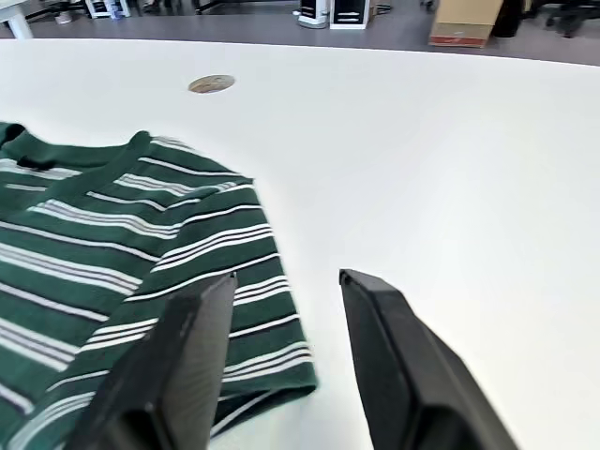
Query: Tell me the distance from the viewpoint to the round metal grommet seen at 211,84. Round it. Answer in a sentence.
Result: Measured from the camera, the round metal grommet seen at 211,84 is 33 cm away.
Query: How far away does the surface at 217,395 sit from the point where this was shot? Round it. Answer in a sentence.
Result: Looking through the camera, the surface at 217,395 is about 8 cm away.
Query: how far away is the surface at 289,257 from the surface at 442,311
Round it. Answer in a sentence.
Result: The segment joining the surface at 442,311 and the surface at 289,257 has a length of 9 cm.
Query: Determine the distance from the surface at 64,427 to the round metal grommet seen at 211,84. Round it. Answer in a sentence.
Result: The segment joining the surface at 64,427 and the round metal grommet seen at 211,84 has a length of 34 cm.
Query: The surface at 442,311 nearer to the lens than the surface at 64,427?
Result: No.
